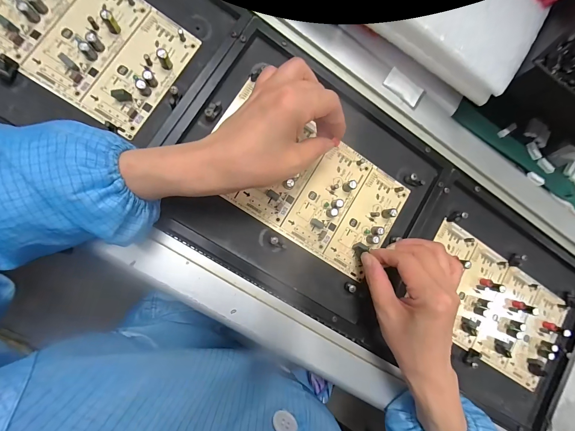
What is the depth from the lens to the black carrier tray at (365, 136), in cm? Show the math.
Opposite edges: (254, 20), (393, 362)
Physical size across the line of sight: about 40.4 cm
Size in pixels = sqrt((393 - 254)^2 + (362 - 20)^2) = 369 px
Focal length: about 260 px
Depth = focal length * physical size / size in pixels = 260 * 40.4 / 369 = 28.5 cm
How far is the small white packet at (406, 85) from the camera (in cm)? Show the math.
Opposite edges: (387, 75), (419, 101)
Physical size across the line of sight: about 4.8 cm
Size in pixels = sqrt((419 - 387)^2 + (101 - 75)^2) = 41 px
Depth = focal length * physical size / size in pixels = 260 * 4.8 / 41 = 30.4 cm
